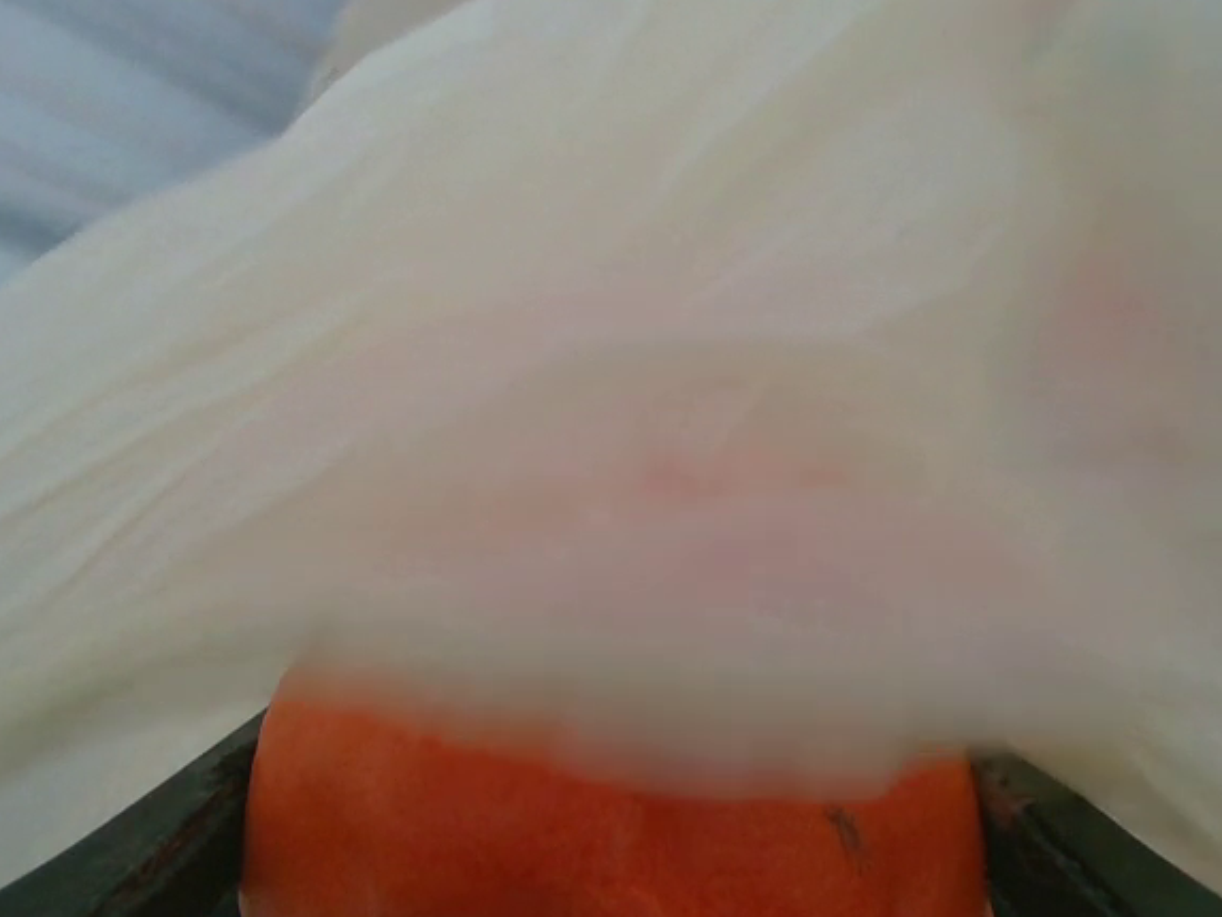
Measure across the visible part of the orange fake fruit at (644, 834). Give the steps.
Physical size: about 6.9 cm
Endpoints: (248, 834), (982, 834)
Size in pixels = 982 - 248 = 734 px
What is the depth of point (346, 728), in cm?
7.7
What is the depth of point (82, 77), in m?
0.424
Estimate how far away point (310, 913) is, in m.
0.073
